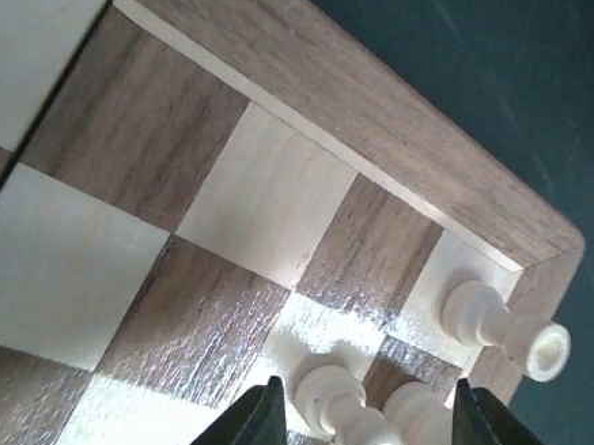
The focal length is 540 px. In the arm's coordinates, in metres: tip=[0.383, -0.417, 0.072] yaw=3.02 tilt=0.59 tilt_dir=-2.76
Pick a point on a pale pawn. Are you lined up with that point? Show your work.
Pale pawn: at (476, 315)
Spot straight below the gripper: (300, 350)
Error right in the image ≈ 0.043 m
Error up in the image ≈ 0.004 m
Image right, in the arm's axes = (cos(yaw), sin(yaw)) = (cos(3.02), sin(3.02)) = (-0.993, 0.121)
Image up, in the arm's axes = (-sin(yaw), cos(yaw)) = (-0.121, -0.993)
Move = error right · image right + error up · image up = 0.043 · (-0.993, 0.121) + 0.004 · (-0.121, -0.993) = (-0.043, 0.001) m
Goal = tip + move = (0.383, -0.417) + (-0.043, 0.001) = (0.340, -0.416) m
Length of the move = √((-0.043)² + 0.001²) = 0.043 m
Lined up (within 0.02 m)? 0.043 ≥ 0.02, so no
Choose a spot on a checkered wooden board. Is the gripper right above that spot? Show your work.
Checkered wooden board: at (182, 245)
Spot straight below the gripper: (300, 350)
Error right in the image ≈ -0.025 m
Error up in the image ≈ 0.027 m
Image right, in the arm's axes = (cos(yaw), sin(yaw)) = (cos(3.02), sin(3.02)) = (-0.993, 0.121)
Image up, in the arm's axes = (-sin(yaw), cos(yaw)) = (-0.121, -0.993)
Move = error right · image right + error up · image up = -0.025 · (-0.993, 0.121) + 0.027 · (-0.121, -0.993) = (0.022, -0.030) m
Goal = tip + move = (0.383, -0.417) + (0.022, -0.030) = (0.405, -0.447) m
Length of the move = √(0.022² + (-0.030)²) = 0.037 m
Lined up (within 0.02 m)? 0.037 ≥ 0.02, so no
